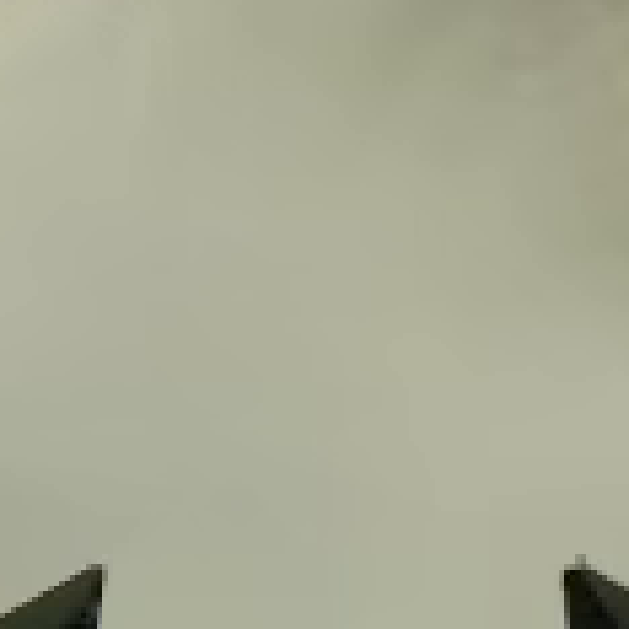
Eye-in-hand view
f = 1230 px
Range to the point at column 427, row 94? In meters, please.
0.233
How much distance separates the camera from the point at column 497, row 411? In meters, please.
0.246
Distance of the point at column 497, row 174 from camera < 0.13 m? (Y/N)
N
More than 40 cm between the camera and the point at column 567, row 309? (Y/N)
N
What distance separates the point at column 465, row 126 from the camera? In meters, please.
0.230
